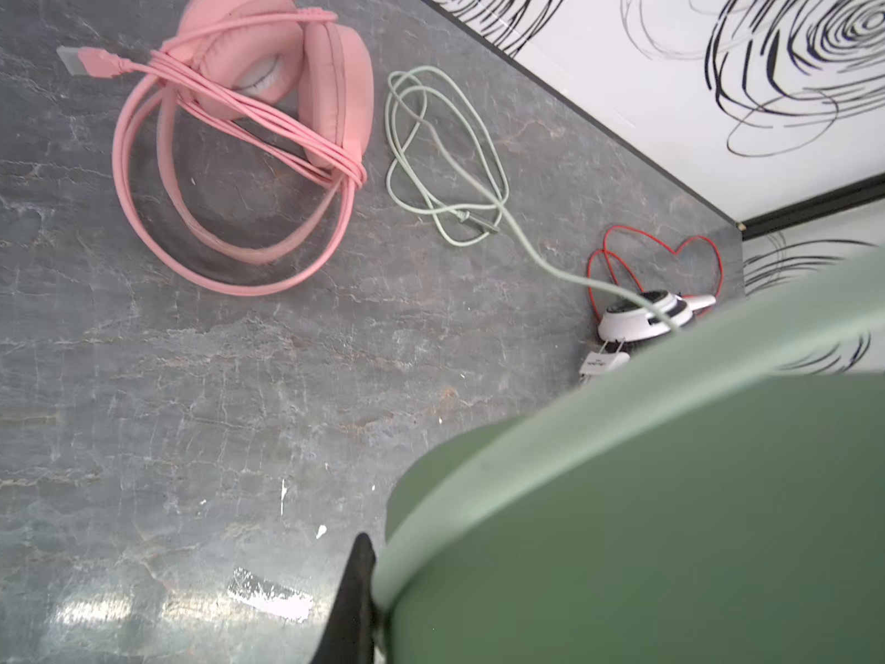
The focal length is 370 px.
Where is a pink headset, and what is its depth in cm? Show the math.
Pixel: (246, 49)
Edges: (117, 189), (373, 95)
Size in pixels = sqrt((373 - 117)^2 + (189 - 95)^2) = 273 px
Actual size: about 19.8 cm
Depth = focal length * actual size / size in pixels = 370 * 19.8 / 273 = 26.8 cm
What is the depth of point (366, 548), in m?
0.08
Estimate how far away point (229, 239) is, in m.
0.32
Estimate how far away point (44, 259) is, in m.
0.27
